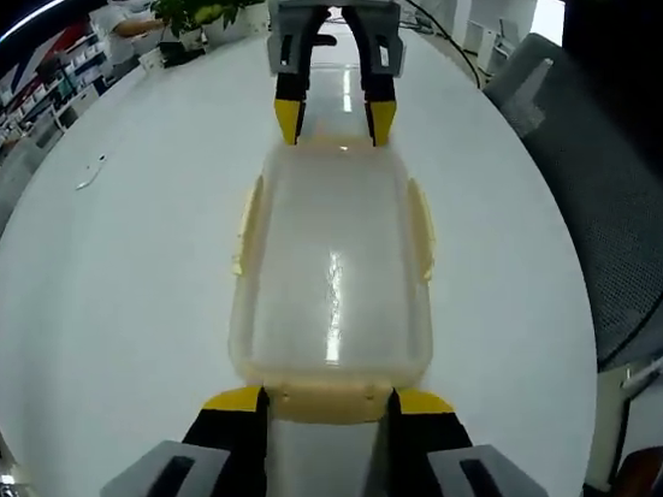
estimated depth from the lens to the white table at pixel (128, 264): 6.2 in
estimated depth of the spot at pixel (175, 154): 8.7 in
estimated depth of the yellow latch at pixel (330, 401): 4.0 in
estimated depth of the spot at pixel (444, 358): 4.8 in
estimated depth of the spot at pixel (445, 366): 4.7 in
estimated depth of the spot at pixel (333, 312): 5.1 in
